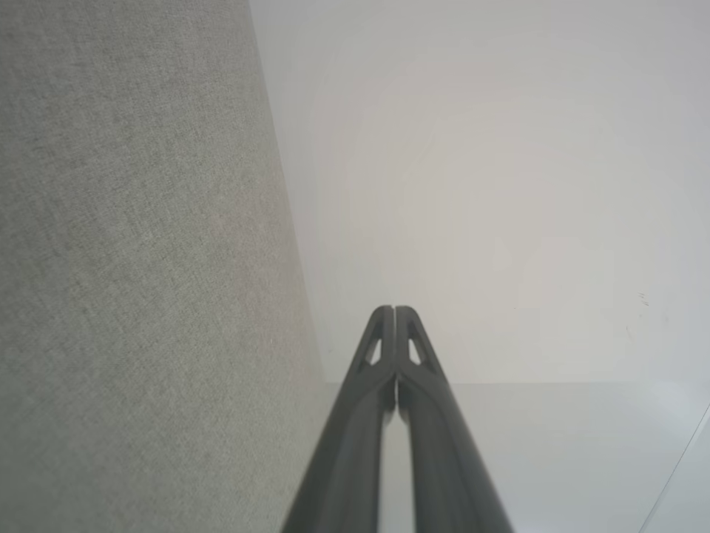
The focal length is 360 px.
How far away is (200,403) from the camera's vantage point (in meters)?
0.25

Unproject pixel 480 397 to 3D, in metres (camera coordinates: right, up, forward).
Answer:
(0.303, -0.319, 0.859)

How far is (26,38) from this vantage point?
0.469 ft

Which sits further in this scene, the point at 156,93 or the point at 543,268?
the point at 543,268

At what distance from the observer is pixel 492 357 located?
0.79 m

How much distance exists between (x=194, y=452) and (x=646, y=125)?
672mm

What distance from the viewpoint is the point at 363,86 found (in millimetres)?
589

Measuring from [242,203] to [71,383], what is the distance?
0.20m

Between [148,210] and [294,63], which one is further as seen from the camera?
[294,63]

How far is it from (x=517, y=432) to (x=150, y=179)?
95.1 cm

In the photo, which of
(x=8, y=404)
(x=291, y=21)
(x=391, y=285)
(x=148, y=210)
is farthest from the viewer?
(x=391, y=285)

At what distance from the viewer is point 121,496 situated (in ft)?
0.62

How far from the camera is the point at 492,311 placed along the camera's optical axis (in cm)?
73.1

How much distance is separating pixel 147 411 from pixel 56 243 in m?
0.10

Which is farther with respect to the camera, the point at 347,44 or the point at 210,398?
the point at 347,44

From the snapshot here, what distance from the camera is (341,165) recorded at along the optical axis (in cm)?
65.5

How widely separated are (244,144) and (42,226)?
21.7 centimetres

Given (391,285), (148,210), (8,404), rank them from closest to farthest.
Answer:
(8,404), (148,210), (391,285)

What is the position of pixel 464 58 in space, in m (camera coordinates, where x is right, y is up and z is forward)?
(0.168, 0.323, 0.536)

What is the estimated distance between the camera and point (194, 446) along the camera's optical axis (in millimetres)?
242

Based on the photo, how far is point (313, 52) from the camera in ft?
1.90

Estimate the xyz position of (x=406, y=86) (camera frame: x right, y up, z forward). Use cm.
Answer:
(8.3, 29.2, 57.5)

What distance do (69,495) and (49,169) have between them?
0.14m
